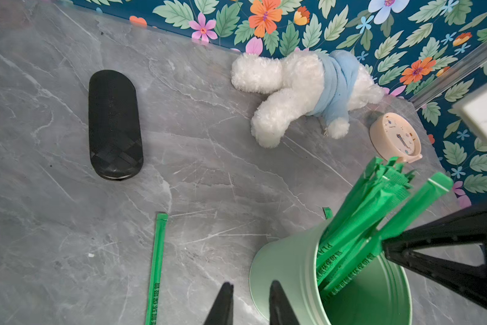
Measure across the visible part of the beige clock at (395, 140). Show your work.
Actual size ~ 12.5 cm
Edge pixels: (383, 115), (406, 162)
Apparent size = sqrt((406 - 383)**2 + (162 - 115)**2) = 52 px
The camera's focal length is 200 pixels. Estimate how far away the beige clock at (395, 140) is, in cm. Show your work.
Distance from the camera = focal length * actual size / apparent size = 200 * 12.5 / 52 = 48.1 cm
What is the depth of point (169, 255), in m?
0.268
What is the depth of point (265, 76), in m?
0.389
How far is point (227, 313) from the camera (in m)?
0.075
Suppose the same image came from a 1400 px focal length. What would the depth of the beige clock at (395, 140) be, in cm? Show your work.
Distance from the camera = focal length * actual size / apparent size = 1400 * 12.5 / 52 = 336.5 cm
